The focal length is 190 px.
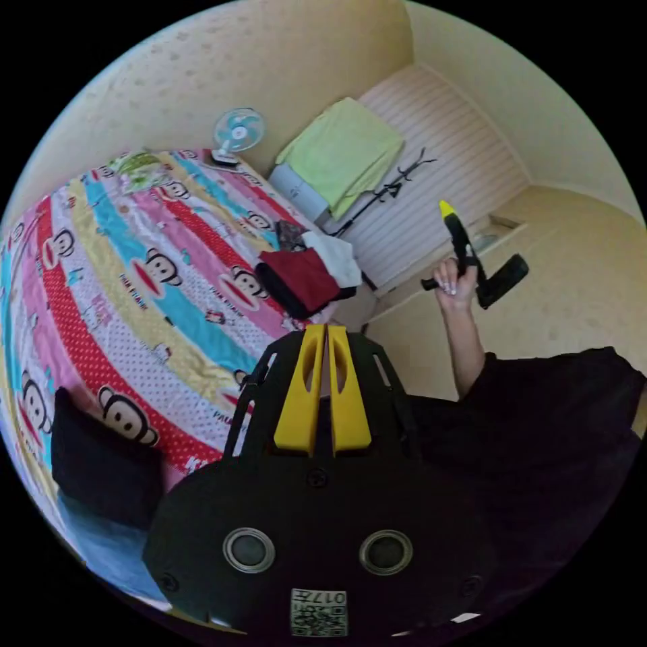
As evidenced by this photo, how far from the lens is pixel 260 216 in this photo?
0.935 metres

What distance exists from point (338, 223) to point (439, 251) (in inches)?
53.52

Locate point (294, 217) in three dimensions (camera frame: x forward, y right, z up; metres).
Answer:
(1.126, -0.220, 0.741)

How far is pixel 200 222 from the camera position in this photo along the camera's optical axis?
25.79 inches

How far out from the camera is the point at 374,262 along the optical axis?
248.8 cm

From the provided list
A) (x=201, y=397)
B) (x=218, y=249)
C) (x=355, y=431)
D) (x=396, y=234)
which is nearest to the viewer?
(x=355, y=431)

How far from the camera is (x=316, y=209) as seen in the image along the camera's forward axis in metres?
1.840

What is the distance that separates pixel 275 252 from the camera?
31.23 inches

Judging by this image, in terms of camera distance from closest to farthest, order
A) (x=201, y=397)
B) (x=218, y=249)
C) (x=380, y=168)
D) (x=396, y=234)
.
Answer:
(x=201, y=397) → (x=218, y=249) → (x=380, y=168) → (x=396, y=234)

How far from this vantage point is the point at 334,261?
2.973ft

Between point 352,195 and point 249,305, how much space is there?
180.8 cm

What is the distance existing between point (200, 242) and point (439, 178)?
235.3cm

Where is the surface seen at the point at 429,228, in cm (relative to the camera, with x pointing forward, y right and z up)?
(194.8, 126.5, 123.1)

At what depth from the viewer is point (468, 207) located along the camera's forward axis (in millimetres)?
1571

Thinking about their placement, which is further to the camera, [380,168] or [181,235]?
[380,168]

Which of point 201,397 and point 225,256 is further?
point 225,256

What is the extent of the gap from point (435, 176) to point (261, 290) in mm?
2232

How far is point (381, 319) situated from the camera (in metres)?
2.249

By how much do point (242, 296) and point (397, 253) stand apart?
2.234 m

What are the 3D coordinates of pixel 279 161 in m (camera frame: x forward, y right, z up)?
(1.537, -0.519, 1.813)

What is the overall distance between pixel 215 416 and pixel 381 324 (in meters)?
1.981

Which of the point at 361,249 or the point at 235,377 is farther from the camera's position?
the point at 361,249

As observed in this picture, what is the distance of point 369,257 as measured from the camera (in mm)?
2456
